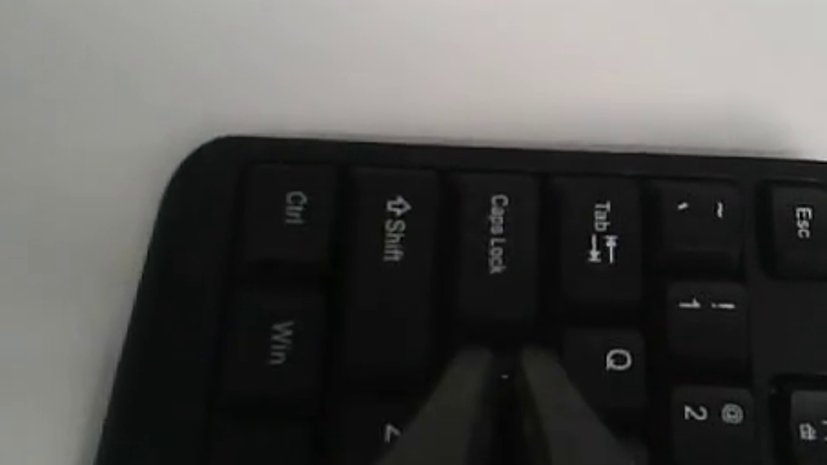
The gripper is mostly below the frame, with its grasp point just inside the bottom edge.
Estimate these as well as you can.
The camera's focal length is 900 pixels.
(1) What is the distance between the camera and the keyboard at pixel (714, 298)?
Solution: 16.3 centimeters
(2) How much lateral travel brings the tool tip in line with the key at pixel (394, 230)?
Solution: Left 1.9 centimeters
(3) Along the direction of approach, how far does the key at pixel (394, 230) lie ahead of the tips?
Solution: 5.2 centimeters
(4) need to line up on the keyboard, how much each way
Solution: Right 3.9 centimeters, up 0.1 centimeters
